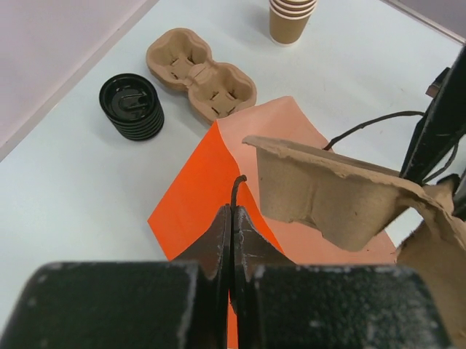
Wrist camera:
Prompt: I'd like the distance from the camera to the lid seen at 128,98. (in centimeters)
Response: around 47.4 centimetres

Prompt: how wide would u say the lid seen at 128,98 is
(in centimeters)
Response: around 8.7 centimetres

